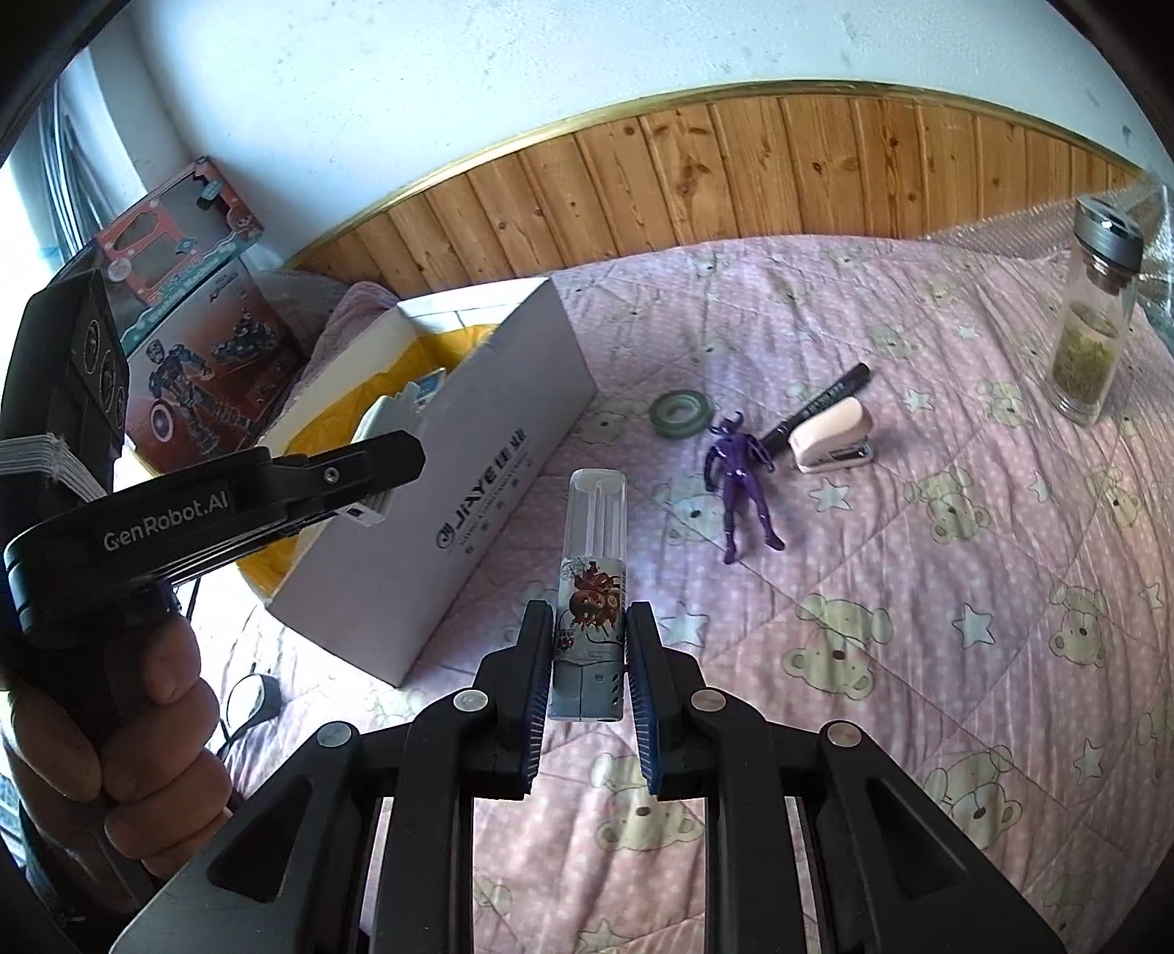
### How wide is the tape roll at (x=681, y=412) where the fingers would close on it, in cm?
5.0 cm.

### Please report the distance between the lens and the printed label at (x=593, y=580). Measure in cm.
12.1 cm.

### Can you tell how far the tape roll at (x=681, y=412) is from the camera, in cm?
34.8 cm.

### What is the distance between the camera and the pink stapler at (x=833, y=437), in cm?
25.2 cm.

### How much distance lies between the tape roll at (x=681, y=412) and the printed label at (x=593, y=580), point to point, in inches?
10.1 in.

